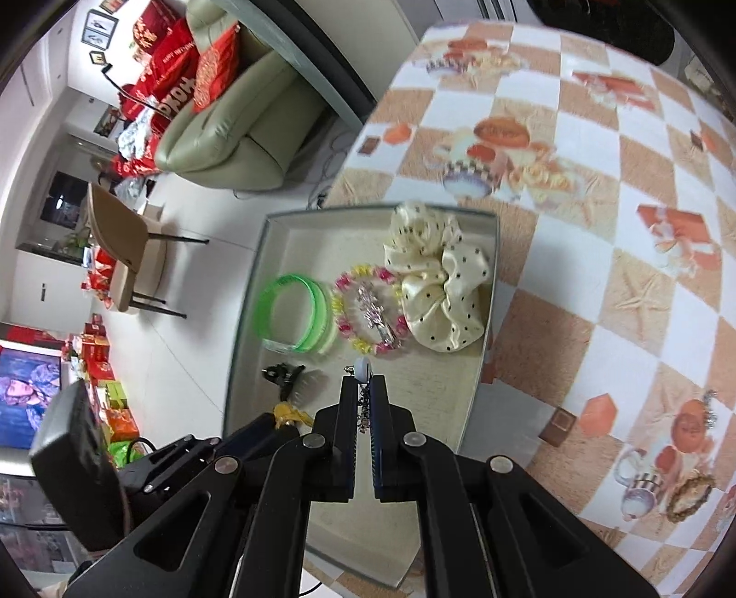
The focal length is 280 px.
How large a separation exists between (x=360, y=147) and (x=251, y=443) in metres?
0.287

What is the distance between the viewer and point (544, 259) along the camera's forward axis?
0.170 m

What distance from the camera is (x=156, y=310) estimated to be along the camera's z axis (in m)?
1.248

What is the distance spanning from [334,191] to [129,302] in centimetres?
142.0

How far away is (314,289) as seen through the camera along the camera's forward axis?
240 millimetres

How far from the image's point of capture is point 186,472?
0.136 m

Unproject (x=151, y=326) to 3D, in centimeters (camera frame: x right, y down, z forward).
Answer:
(-154.8, 9.3, 167.6)

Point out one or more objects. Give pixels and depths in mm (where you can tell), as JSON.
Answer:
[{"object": "tabletop", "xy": [598, 285], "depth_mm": 147}, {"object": "pale bead", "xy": [362, 368]}]

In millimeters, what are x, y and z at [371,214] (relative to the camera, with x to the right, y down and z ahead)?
(8, -79, 214)

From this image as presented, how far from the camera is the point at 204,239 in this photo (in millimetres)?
1440

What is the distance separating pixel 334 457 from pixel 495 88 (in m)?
0.333

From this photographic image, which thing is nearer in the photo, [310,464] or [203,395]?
[310,464]

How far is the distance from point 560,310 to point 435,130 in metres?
0.197

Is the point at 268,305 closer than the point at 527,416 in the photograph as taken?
No

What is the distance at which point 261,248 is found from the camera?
0.258 m

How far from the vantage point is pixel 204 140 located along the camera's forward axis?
685mm

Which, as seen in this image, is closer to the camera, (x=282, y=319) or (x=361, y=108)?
(x=282, y=319)

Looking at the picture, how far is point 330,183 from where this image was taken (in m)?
1.029
